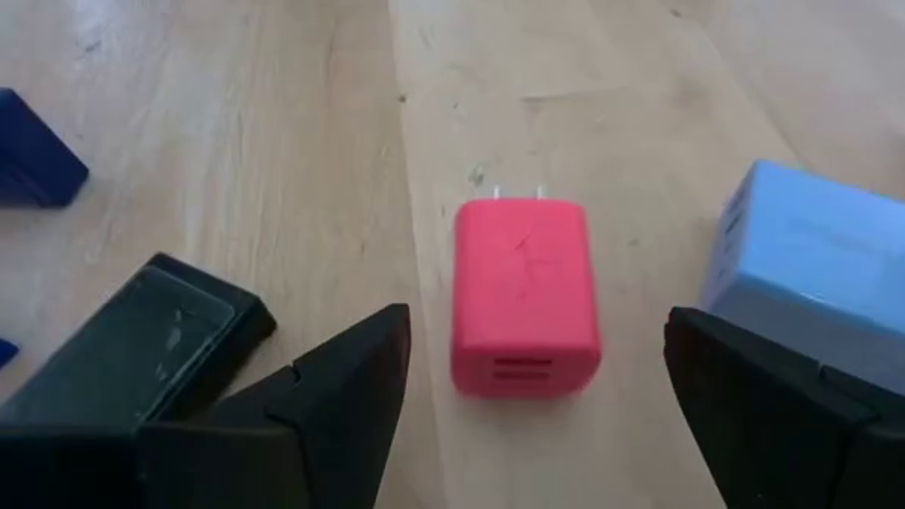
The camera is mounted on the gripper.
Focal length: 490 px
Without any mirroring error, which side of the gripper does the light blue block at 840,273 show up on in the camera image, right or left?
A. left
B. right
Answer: B. right
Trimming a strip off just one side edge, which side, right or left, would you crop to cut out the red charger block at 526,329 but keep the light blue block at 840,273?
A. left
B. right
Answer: A. left
